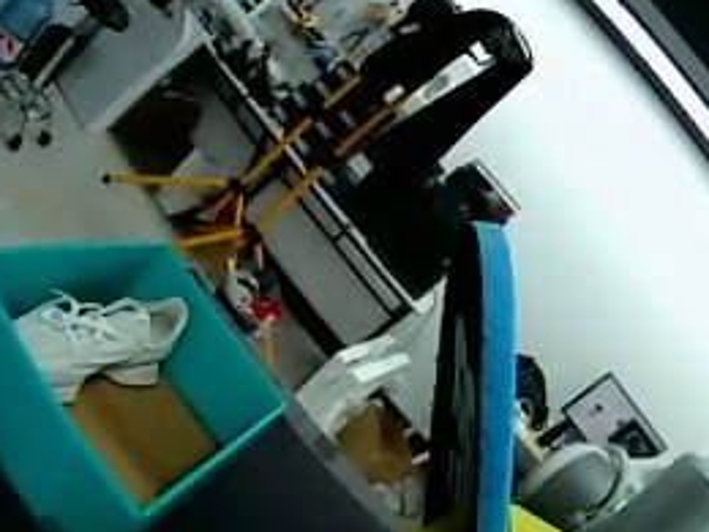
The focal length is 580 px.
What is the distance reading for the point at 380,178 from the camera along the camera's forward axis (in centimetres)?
235.9

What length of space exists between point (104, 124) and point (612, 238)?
284.8 centimetres

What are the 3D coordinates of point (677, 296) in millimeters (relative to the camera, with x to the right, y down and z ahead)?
(1799, 162, 2867)

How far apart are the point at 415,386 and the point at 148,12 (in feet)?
8.308

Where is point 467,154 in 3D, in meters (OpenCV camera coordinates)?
(0.610, -0.621, 3.102)

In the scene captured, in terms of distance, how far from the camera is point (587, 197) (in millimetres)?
2969

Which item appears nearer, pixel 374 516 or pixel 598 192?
pixel 374 516

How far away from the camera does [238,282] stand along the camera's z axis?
238.6 centimetres

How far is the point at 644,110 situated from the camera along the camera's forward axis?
113.57 inches

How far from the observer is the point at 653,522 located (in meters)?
0.267

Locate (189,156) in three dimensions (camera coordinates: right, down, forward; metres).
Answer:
(-0.943, -0.601, 3.111)

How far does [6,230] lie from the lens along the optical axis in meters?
1.809

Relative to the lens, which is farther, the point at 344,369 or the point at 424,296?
the point at 424,296

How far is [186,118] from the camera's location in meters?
3.304

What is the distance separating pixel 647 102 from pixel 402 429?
7.632 feet

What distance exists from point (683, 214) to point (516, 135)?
3.464 ft

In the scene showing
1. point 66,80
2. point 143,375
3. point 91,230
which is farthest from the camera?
point 66,80

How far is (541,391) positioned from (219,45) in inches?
102.73

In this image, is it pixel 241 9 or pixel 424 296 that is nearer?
pixel 424 296

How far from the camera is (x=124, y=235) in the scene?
98.23 inches

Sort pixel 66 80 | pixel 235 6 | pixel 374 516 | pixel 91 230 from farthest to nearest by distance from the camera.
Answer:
1. pixel 235 6
2. pixel 66 80
3. pixel 91 230
4. pixel 374 516

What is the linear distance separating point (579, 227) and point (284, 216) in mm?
1696

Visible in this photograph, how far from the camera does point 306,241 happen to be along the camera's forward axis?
11.097 feet
